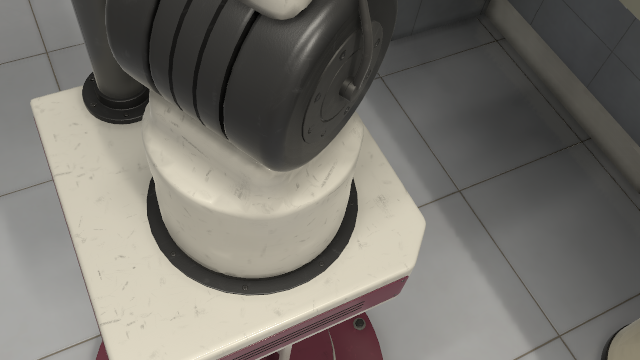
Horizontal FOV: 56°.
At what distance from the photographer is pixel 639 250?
1.450 m

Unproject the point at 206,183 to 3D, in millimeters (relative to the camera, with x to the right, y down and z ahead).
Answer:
(-88, 3, 468)

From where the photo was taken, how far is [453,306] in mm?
1323

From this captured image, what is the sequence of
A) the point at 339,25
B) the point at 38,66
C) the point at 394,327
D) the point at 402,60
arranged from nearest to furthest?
the point at 339,25 → the point at 394,327 → the point at 38,66 → the point at 402,60

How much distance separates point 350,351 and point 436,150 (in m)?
0.598

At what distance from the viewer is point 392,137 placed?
1561mm

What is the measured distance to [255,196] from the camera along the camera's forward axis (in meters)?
0.454

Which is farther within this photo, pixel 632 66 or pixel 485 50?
pixel 485 50

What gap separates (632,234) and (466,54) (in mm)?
666

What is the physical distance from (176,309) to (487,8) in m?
1.579

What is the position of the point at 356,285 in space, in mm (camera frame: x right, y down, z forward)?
(35, 101, 575)

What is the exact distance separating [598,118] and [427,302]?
70.7cm

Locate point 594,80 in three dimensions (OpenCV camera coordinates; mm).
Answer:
(712, -258, 1558)

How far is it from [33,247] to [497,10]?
4.642ft

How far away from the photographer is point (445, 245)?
1404mm

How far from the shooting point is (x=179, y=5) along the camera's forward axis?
360mm

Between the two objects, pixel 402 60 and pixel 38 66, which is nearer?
pixel 38 66

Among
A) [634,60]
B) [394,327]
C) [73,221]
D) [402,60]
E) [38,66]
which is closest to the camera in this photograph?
[73,221]

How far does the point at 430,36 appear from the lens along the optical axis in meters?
1.779

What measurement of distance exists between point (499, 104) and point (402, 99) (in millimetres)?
273

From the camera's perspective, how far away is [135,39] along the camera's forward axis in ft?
1.261

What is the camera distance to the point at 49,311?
122.9 cm

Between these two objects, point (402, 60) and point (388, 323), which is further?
point (402, 60)
